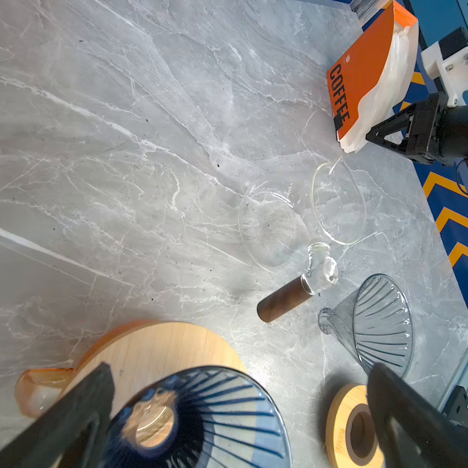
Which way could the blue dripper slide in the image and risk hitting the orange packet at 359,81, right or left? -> Right
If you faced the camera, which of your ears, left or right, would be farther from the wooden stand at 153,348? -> Left
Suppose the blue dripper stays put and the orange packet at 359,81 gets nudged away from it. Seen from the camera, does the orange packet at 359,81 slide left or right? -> Right
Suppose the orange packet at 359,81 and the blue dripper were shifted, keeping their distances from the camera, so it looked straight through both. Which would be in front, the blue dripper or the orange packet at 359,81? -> The blue dripper
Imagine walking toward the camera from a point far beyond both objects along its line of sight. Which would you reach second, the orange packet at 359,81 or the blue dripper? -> The blue dripper
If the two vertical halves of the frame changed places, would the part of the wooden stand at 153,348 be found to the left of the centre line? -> No
